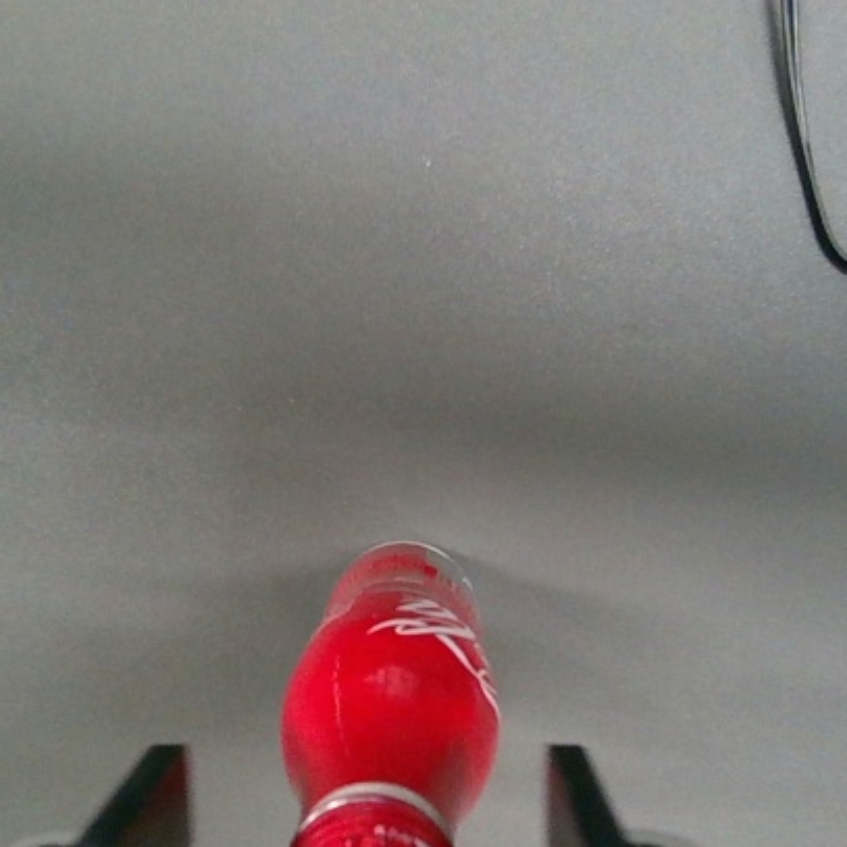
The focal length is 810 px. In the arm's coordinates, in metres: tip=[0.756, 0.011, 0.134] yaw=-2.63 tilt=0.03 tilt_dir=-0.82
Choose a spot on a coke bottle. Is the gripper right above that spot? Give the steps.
Coke bottle: at (383, 719)
Spot straight below the gripper: (356, 775)
Offset right in the picture ~ 0.006 m
Offset up in the picture ~ 0.014 m
Picture right, in the arm's axes = (cos(yaw), sin(yaw)) = (cos(-2.63), sin(-2.63)) = (-0.872, -0.490)
Picture up, in the arm's axes = (-sin(yaw), cos(yaw)) = (0.490, -0.872)
Move = offset right * picture right + offset up * picture up = 0.006 * (-0.872, -0.490) + 0.014 * (0.490, -0.872) = (0.002, -0.015) m
Goal = tip + move = (0.756, 0.011) + (0.002, -0.015) = (0.758, -0.004) m
Distance to move = sqrt(0.002**2 + (-0.015)**2) = 0.015 m
Lined up (within 0.02 m)? 0.015 < 0.02, so yes
